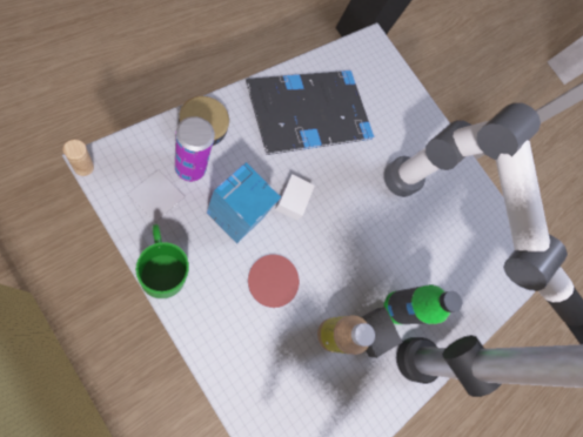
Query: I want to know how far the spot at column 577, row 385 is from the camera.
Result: Approximately 431 mm
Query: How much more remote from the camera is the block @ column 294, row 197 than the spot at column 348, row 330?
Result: Approximately 106 mm
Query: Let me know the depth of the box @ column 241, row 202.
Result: Approximately 565 mm
